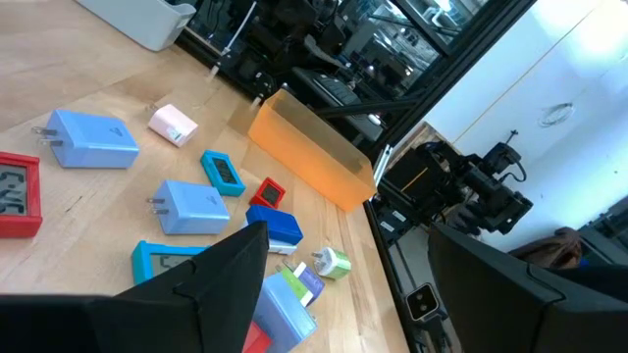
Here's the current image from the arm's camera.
Q: To drag the red digital clock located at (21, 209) away from the centre of the photo, which way should it be pulled, left or right?
A: Left
Q: Suppose I rotate this shot 90° counterclockwise to make it portrait. Will the pink adapter sit lower or higher in the frame than the red digital clock?
A: Higher
Q: Suppose the red digital clock were placed in the pink adapter's spot. Would it appear smaller in the camera image than it does now?
A: Yes
Q: Would the lens need a longer focus distance for the red digital clock than for the pink adapter?
A: No
Q: If the picture were flipped upside down, would the red digital clock be above the pink adapter?
A: Yes
Q: Compared with panning left, does panning the camera right carry less or more chance of the pink adapter blocking the middle of the view?
A: Less
